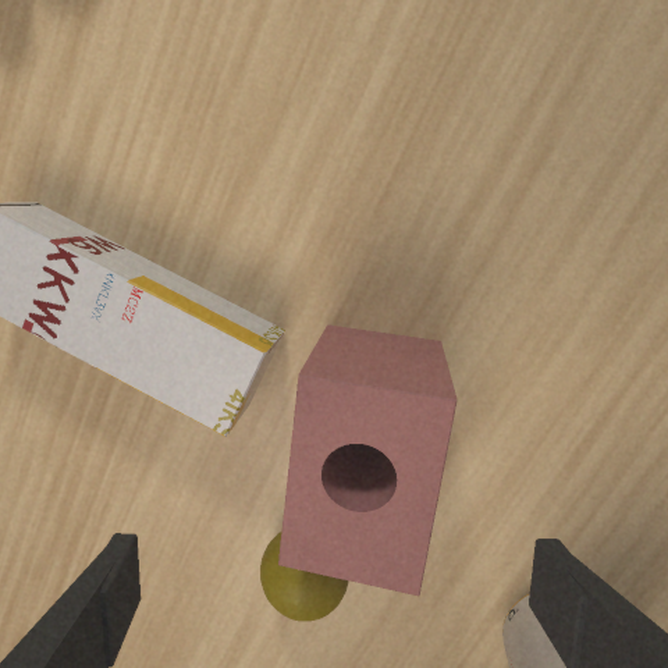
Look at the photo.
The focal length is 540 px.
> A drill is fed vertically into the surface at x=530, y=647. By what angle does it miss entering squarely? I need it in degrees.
90 degrees.
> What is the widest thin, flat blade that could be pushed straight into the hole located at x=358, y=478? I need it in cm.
2.4 cm.
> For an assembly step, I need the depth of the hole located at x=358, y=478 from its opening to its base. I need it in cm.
4.3 cm.
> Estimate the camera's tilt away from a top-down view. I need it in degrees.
16 degrees.
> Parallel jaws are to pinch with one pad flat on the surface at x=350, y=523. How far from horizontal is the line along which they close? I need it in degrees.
90 degrees.
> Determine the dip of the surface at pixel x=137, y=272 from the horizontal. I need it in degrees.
90 degrees.
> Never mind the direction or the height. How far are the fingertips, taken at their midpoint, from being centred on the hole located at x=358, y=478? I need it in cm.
0.3 cm.
